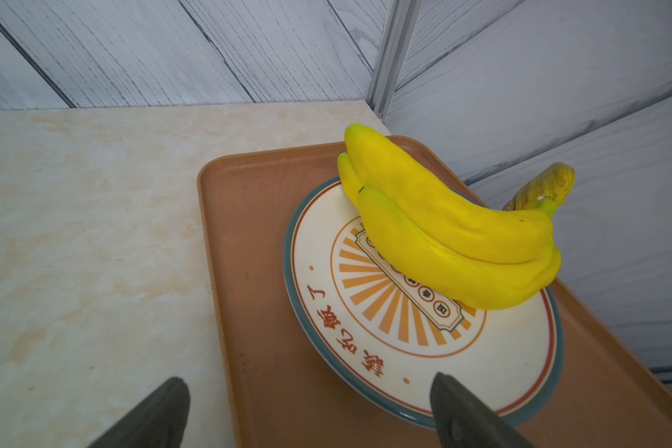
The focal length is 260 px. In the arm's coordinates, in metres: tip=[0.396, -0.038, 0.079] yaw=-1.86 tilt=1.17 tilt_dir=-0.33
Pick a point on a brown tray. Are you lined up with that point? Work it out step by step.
Brown tray: pixel (294, 406)
Spot straight below the gripper: (302, 404)
Error right in the picture ≈ -0.004 m
Error up in the picture ≈ -0.001 m
Picture right, in the arm's axes = (cos(yaw), sin(yaw)) = (cos(-1.86), sin(-1.86)) = (-0.285, -0.958)
Picture up, in the arm's axes = (-sin(yaw), cos(yaw)) = (0.958, -0.285)
Move = error right × picture right + error up × picture up = -0.004 × (-0.285, -0.958) + (-0.001) × (0.958, -0.285) = (0.000, 0.004) m
New position = tip + move = (0.396, -0.038) + (0.000, 0.004) = (0.396, -0.034) m
Length of the move = √(0.000² + 0.004²) = 0.004 m
Lined up (within 0.02 m)? 0.004 < 0.02, so yes
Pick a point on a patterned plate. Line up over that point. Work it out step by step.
Patterned plate: pixel (388, 331)
Spot straight below the gripper: (302, 404)
Error right in the picture ≈ 0.055 m
Error up in the picture ≈ 0.037 m
Picture right, in the arm's axes = (cos(yaw), sin(yaw)) = (cos(-1.86), sin(-1.86)) = (-0.285, -0.958)
Picture up, in the arm's axes = (-sin(yaw), cos(yaw)) = (0.958, -0.285)
Move = error right × picture right + error up × picture up = 0.055 × (-0.285, -0.958) + 0.037 × (0.958, -0.285) = (0.020, -0.063) m
New position = tip + move = (0.396, -0.038) + (0.020, -0.063) = (0.416, -0.101) m
Length of the move = √(0.020² + (-0.063)²) = 0.066 m
Already lined up (within 0.02 m)? 0.066 ≥ 0.02, so no
